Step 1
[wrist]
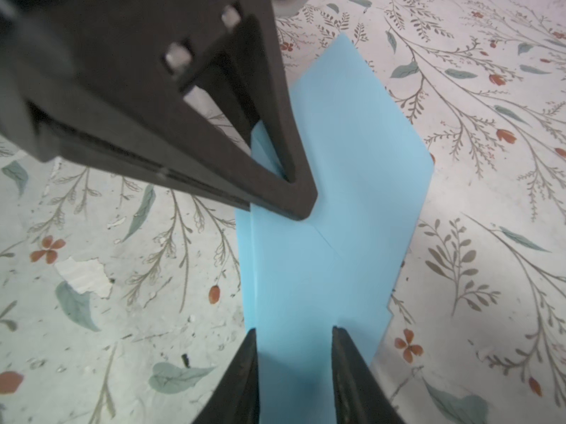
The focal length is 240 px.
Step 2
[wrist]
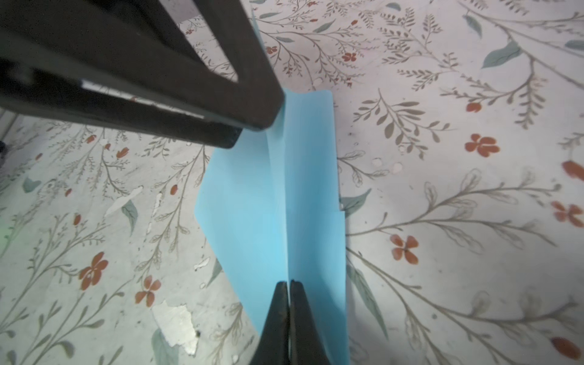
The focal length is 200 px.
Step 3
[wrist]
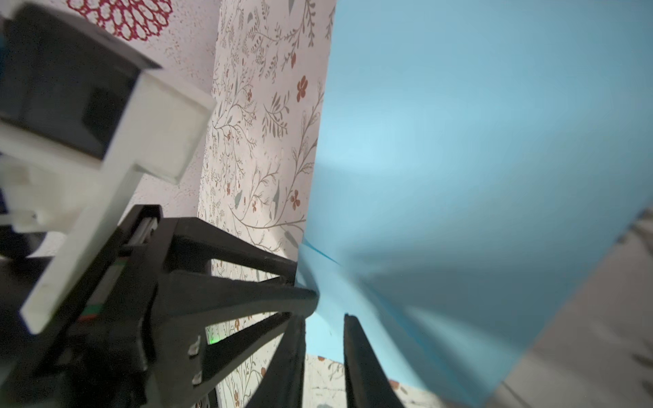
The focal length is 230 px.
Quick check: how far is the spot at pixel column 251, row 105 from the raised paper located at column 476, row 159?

approx. 253 millimeters

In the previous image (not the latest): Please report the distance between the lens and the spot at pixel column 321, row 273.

approx. 99 millimeters

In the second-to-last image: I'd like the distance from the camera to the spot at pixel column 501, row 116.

approx. 129 millimeters

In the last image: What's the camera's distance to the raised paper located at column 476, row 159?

approx. 68 millimeters

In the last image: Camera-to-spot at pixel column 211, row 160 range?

approx. 441 millimeters

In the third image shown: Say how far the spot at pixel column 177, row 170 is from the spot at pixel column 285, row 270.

approx. 89 millimeters

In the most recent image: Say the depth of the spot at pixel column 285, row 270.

approx. 144 millimeters

